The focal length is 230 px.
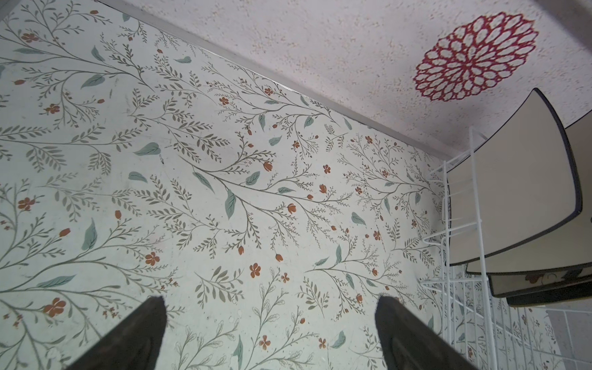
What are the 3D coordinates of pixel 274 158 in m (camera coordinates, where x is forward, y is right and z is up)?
(0.380, -0.039, 0.041)

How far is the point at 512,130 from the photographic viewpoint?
40.9 centimetres

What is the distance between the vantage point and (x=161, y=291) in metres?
0.247

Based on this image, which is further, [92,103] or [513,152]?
[513,152]

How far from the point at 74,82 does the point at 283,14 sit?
1.078 ft

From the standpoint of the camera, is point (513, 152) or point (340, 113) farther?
point (340, 113)

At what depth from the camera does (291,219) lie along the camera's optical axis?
35.7cm

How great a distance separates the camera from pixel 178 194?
0.946ft

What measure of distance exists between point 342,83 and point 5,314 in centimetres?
57.8

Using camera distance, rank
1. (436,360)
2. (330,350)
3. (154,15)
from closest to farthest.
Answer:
1. (436,360)
2. (330,350)
3. (154,15)

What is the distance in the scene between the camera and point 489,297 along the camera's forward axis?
1.696ft

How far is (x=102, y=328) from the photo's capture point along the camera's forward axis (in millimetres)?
213

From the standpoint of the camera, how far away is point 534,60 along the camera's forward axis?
445 millimetres

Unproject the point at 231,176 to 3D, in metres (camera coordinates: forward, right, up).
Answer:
(0.333, -0.099, 0.012)

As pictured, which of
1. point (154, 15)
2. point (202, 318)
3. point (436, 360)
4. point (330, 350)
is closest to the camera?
point (436, 360)

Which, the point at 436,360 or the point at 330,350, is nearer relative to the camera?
the point at 436,360

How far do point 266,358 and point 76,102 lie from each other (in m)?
0.388

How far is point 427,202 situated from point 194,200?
48.4 centimetres

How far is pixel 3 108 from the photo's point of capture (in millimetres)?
224

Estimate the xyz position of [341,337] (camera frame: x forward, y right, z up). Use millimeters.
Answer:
(334, 61, -201)

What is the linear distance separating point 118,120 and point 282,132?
24.8cm

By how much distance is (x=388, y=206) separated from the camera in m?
0.470

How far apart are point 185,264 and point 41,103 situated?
0.257m
